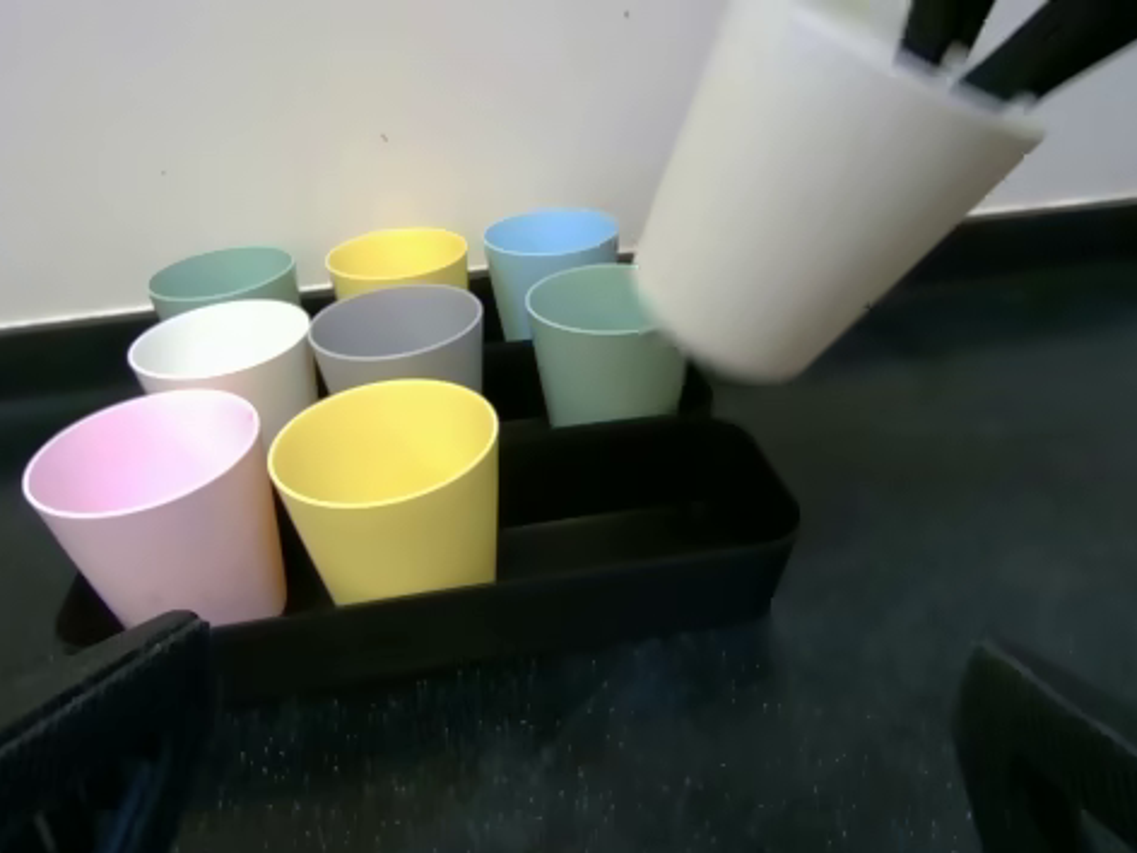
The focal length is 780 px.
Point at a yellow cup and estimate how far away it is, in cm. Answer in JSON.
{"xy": [381, 459], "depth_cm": 28.7}
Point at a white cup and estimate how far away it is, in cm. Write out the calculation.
Pixel: (837, 160)
Edges: (717, 368), (893, 58)
Apparent size = √((893 - 717)² + (368 - 58)²) = 356 px
Actual size ≈ 7.7 cm
Depth = focal length · actual size / apparent size = 780 · 7.7 / 356 = 16.9 cm
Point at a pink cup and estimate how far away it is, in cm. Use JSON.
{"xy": [152, 456], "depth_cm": 28.4}
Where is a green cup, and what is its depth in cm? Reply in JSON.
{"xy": [613, 369], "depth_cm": 32.7}
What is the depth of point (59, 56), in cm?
39.8
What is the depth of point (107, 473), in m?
0.271
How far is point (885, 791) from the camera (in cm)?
23.4
